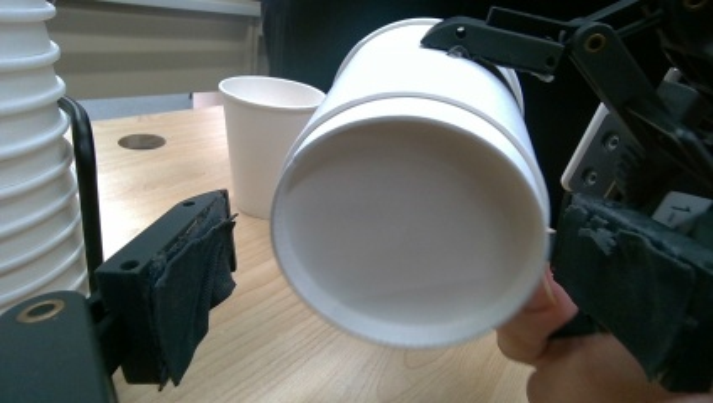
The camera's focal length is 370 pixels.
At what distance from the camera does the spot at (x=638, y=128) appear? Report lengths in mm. 110 mm
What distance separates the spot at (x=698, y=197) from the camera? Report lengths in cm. 10.9 cm
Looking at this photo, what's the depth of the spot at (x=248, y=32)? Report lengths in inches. 71.0 in
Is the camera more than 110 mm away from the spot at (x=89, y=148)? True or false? True
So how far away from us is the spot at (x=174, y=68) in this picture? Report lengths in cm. 160.6 cm
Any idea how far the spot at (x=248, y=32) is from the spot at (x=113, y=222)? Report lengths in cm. 176.9 cm
